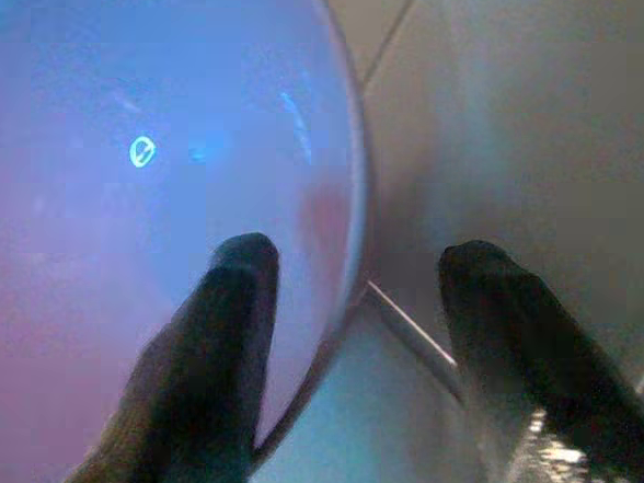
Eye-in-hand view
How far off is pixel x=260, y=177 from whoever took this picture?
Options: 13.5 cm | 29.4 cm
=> 13.5 cm
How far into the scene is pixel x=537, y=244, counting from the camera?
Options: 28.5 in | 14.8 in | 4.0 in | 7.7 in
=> 4.0 in
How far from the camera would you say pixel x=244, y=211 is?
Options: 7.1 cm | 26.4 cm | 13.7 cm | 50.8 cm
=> 13.7 cm
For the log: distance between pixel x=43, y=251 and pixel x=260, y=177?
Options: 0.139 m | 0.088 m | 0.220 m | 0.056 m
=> 0.088 m
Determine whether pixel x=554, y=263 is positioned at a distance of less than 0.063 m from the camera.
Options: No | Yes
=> No
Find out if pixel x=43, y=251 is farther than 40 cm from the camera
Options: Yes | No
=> No
